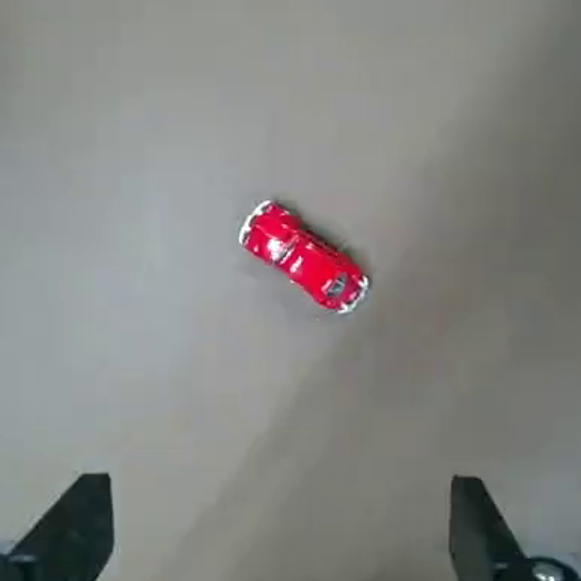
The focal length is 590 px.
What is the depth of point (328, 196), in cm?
49.3
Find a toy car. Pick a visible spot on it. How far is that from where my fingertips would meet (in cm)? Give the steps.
Where the fingertips would meet: at (284, 485), depth ≈ 15.6 cm
Toy car: at (306, 256), depth ≈ 47.2 cm
Forward = object depth − fingertip depth = 47.2 − 15.6 = 31.6 cm
Right of the fingertips ≈ 0.1 cm
Down from the fingertips ≈ -8.2 cm
Straight-line distance = √(forward² + right² + down²) = √(31.6² + 0.1² + (-8.2)²) = 32.6 cm
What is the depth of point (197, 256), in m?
0.50
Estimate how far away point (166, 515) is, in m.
0.55
